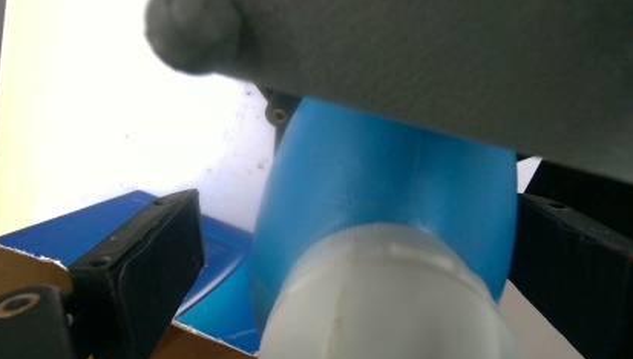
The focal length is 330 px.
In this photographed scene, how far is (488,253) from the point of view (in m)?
0.07

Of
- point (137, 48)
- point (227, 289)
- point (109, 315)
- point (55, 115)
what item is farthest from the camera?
point (55, 115)

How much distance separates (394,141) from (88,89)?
0.41 meters

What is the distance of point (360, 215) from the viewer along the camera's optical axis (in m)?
0.07

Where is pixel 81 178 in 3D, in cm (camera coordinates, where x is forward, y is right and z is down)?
(38.9, -27.8, -0.1)

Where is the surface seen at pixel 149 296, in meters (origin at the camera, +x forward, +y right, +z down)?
(0.070, -0.036, 0.025)

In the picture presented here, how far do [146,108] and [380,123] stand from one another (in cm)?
35.8

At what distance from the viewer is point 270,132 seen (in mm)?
349

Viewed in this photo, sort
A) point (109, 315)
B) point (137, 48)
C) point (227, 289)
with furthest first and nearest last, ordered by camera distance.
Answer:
point (137, 48) > point (227, 289) > point (109, 315)

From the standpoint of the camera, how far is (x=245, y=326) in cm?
23.3

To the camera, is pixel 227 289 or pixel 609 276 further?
pixel 227 289

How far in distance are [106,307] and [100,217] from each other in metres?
0.29

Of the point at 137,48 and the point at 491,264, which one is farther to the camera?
the point at 137,48

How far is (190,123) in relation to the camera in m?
0.36

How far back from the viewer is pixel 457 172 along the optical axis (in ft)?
0.23

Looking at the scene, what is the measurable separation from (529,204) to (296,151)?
0.06 m

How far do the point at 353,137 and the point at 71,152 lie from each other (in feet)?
1.41

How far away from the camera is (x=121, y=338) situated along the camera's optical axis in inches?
2.48

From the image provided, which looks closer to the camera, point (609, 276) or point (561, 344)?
point (609, 276)

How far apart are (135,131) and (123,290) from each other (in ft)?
1.17

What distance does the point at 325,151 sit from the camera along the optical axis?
7.4 cm

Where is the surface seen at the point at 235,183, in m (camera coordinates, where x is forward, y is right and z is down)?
(0.366, -0.090, 0.004)

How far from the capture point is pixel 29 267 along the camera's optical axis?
26.6 cm
